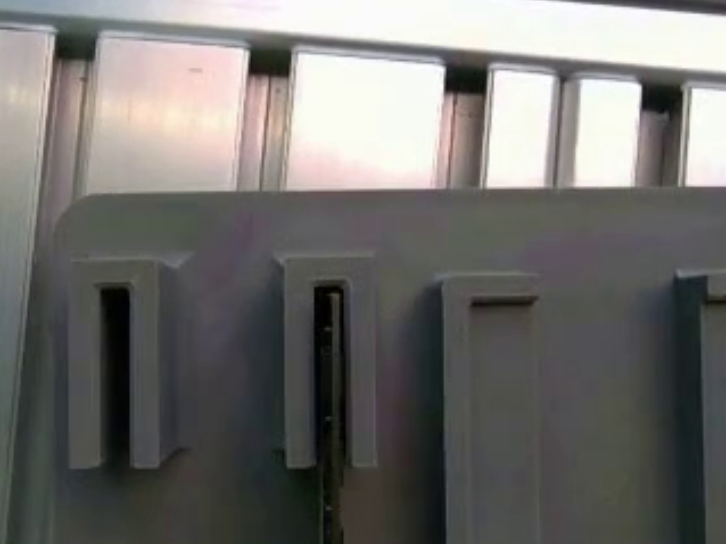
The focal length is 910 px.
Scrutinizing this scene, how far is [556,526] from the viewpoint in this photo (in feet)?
0.575

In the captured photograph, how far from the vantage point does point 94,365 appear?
0.149 metres

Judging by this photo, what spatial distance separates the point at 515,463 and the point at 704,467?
0.114ft

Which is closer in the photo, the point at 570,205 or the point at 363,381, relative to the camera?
the point at 363,381

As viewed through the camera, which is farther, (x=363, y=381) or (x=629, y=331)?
(x=629, y=331)

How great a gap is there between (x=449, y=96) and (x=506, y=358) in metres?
0.056

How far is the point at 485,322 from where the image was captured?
6.63 inches

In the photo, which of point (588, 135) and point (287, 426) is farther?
point (588, 135)

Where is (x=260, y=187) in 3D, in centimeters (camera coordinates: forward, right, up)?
(18.2, -2.1, 1.7)

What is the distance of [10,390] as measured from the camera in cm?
17.3

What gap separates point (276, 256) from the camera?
17.3 centimetres

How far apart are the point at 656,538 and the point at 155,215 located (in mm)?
114

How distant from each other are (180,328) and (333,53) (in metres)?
0.064

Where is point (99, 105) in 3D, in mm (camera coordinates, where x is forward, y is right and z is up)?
(178, -53, 33)

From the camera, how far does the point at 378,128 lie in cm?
18.3

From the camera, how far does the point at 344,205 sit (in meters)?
0.175

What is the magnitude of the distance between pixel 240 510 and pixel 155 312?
0.150ft

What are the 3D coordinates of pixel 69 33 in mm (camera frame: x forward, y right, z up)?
(179, -60, 49)

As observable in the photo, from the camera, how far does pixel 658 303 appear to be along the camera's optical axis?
179mm

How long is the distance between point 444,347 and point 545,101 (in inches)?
2.24

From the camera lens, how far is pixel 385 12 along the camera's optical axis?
185 millimetres
